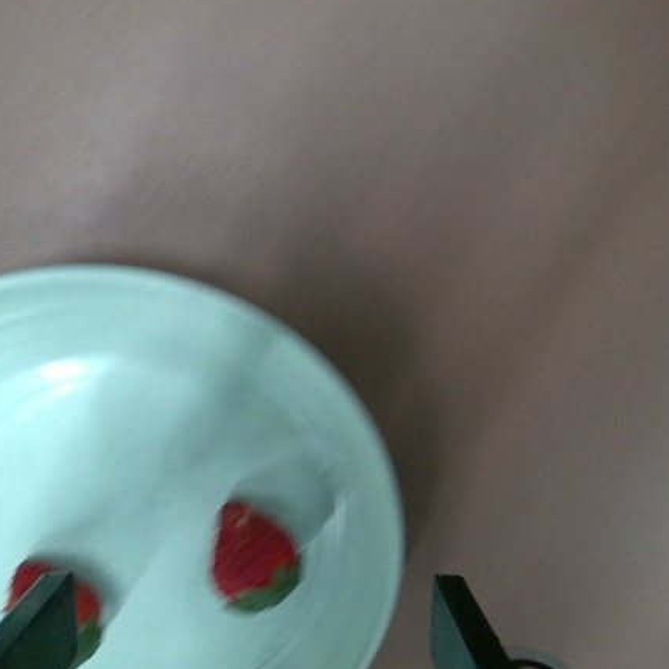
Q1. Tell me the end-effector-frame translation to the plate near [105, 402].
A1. Left: 5.3 cm / up: 4.5 cm / forward: 4.2 cm

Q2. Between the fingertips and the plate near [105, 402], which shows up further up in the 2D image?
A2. The plate near [105, 402]

